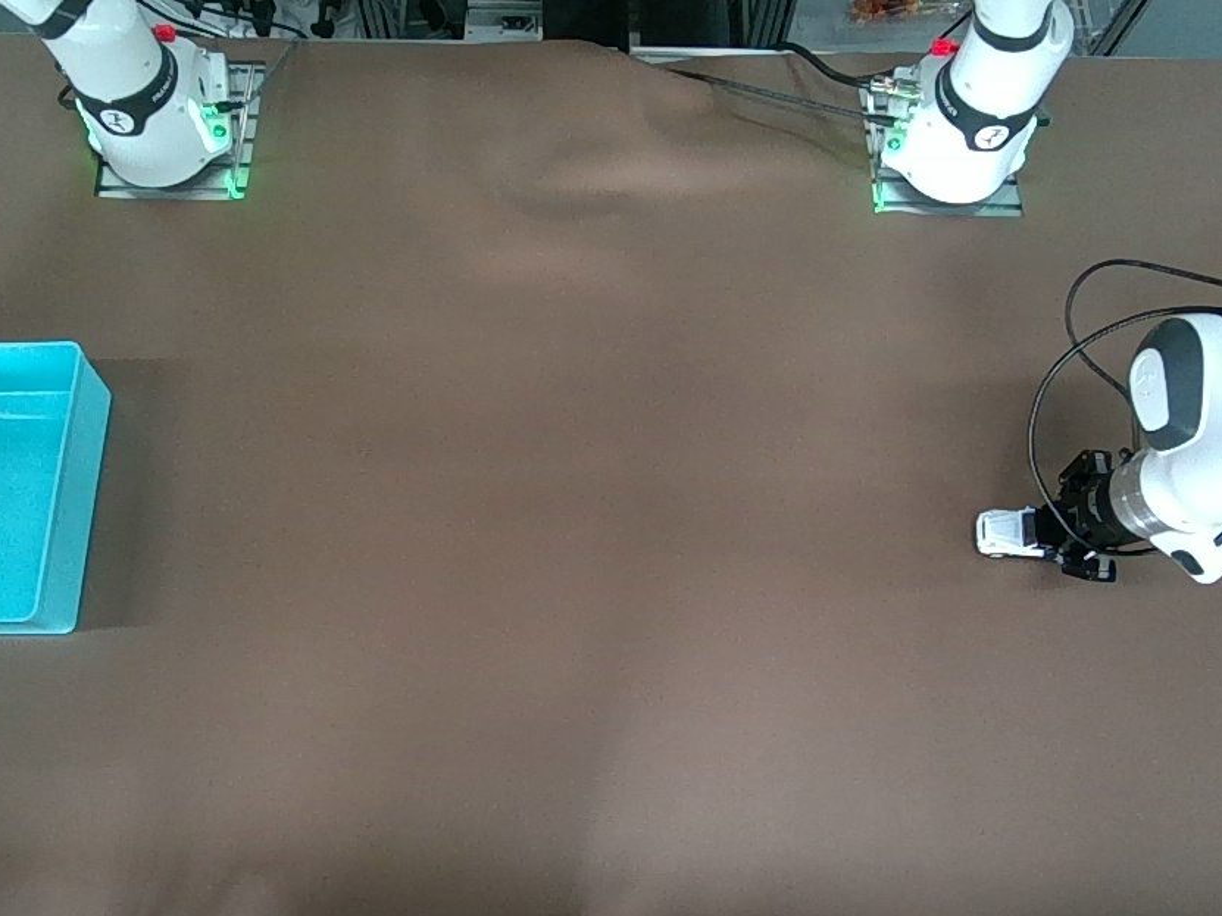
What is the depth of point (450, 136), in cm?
125.8
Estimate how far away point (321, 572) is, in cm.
108.7
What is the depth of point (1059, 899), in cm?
97.8
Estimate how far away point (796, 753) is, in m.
1.022
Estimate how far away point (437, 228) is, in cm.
123.1
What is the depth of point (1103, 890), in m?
0.980
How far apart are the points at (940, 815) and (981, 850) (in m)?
0.052
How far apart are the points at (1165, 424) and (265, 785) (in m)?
0.908
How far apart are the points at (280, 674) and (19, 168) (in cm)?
78.5
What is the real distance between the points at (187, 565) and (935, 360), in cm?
92.0
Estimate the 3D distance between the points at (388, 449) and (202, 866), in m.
0.496
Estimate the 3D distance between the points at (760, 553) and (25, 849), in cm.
84.6
